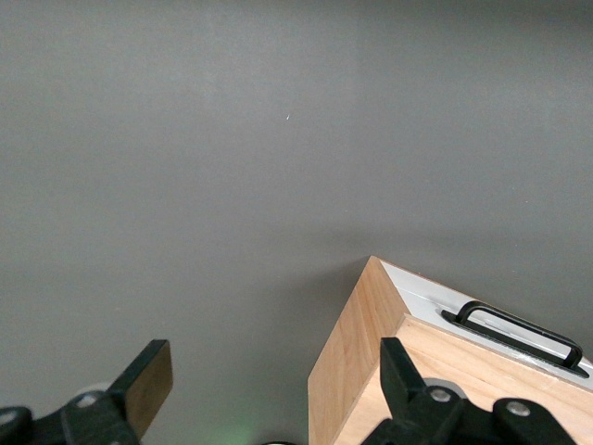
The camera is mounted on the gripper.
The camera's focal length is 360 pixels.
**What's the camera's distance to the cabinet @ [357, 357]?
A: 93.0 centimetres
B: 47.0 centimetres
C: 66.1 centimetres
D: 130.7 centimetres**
B

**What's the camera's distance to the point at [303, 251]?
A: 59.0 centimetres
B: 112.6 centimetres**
A

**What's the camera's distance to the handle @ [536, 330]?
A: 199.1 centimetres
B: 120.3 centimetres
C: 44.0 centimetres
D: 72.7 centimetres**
C

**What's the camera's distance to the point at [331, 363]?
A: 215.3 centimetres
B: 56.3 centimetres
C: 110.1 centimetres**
B

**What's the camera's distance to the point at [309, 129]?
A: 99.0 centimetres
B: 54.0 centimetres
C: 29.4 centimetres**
B

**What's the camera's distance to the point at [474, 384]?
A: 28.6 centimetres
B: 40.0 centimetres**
B

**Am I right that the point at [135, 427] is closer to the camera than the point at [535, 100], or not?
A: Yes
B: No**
A

